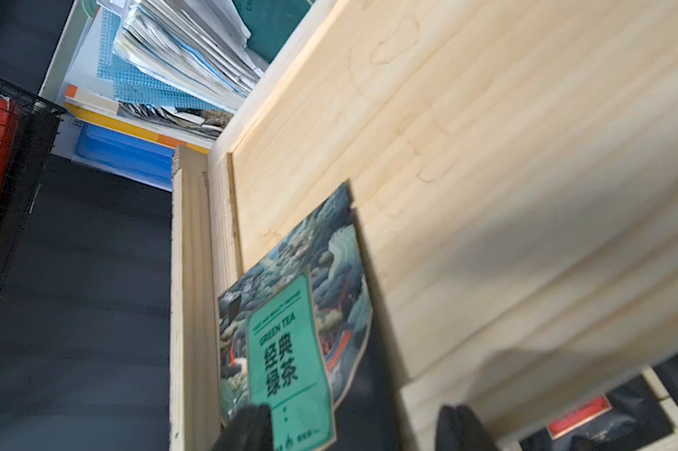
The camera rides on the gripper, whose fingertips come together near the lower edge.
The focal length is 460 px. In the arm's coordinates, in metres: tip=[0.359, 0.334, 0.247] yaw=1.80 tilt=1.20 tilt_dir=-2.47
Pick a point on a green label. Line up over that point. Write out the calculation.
Green label: pixel (294, 332)
Going straight down, the gripper lands at: (422, 433)
Gap right in the picture ≈ -0.048 m
Gap up in the picture ≈ 0.028 m
Picture right, in the arm's axes = (cos(yaw), sin(yaw)) = (cos(1.80), sin(1.80)) = (-0.227, 0.974)
Picture up, in the arm's axes = (-sin(yaw), cos(yaw)) = (-0.974, -0.227)
Move = gap right * picture right + gap up * picture up = -0.048 * (-0.227, 0.974) + 0.028 * (-0.974, -0.227) = (-0.016, -0.053) m
New position = tip + move = (0.359, 0.334) + (-0.016, -0.053) = (0.343, 0.281) m
Length of the move = sqrt((-0.016)^2 + (-0.053)^2) = 0.055 m
Lined up before the move (within 0.02 m)? 0.055 >= 0.02, so no
